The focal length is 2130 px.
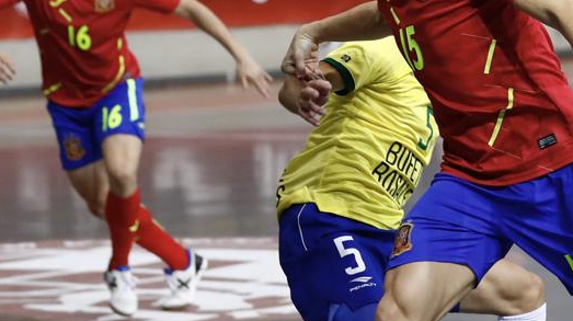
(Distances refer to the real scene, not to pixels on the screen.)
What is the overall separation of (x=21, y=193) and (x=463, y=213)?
10.1 m

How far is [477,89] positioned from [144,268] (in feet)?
20.7

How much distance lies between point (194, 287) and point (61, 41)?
1.41 m

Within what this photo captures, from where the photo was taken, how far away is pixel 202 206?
47.7 feet

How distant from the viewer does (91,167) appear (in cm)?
1103

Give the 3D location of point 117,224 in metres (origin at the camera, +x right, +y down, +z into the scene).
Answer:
(-0.84, 0.32, 10.60)

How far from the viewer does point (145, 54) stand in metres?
27.5

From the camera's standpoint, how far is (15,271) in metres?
12.0

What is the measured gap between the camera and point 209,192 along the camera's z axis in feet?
50.5

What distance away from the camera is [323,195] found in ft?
21.8

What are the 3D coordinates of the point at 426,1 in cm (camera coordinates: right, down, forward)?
(40, -45, 604)

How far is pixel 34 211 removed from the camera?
14.7m

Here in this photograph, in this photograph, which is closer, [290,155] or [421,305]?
[421,305]

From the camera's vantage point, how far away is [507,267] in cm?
649

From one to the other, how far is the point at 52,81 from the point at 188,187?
4.84m

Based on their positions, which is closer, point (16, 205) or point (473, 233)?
point (473, 233)

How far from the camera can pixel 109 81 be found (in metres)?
10.8

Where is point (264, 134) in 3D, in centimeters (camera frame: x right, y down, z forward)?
(-21, -25, 2017)

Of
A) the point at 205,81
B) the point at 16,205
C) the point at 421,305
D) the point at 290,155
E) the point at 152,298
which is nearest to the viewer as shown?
the point at 421,305

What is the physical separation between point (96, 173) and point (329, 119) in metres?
4.41

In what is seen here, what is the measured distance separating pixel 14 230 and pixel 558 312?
4.77 metres

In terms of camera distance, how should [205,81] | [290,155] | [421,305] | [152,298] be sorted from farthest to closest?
[205,81], [290,155], [152,298], [421,305]

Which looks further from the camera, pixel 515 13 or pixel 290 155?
pixel 290 155
